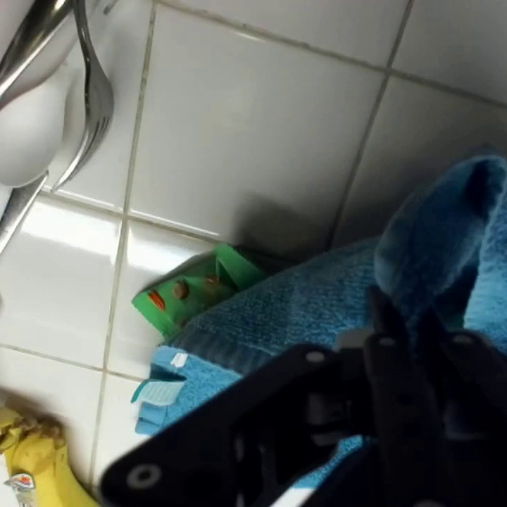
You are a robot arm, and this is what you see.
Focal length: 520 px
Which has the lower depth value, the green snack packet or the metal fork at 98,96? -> The metal fork
